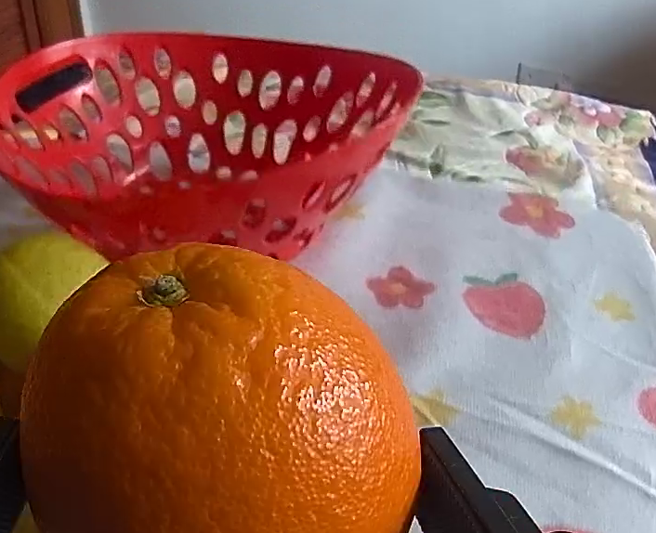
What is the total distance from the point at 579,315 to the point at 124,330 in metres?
0.282

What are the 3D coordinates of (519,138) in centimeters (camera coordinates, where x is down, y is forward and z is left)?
(-25.8, 111.8, -40.4)

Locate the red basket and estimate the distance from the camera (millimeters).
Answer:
[198, 148], 397 millimeters

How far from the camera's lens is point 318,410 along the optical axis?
0.084 metres

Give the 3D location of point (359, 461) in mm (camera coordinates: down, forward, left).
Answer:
(30, 86, -6)

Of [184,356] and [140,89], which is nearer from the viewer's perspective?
[184,356]

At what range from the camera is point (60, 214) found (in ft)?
0.747

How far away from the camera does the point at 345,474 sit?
84mm

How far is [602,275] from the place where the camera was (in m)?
0.331

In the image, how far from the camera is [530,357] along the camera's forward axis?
27.7 cm

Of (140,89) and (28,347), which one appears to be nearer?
(28,347)

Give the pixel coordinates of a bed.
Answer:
(560, 398)

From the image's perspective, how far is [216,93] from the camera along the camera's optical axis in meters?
0.395

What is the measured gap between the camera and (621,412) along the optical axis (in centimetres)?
24.9

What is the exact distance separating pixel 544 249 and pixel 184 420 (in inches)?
12.48

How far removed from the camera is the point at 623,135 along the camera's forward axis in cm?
114.3

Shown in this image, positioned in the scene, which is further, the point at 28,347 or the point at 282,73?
the point at 282,73

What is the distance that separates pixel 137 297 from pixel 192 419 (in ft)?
0.075
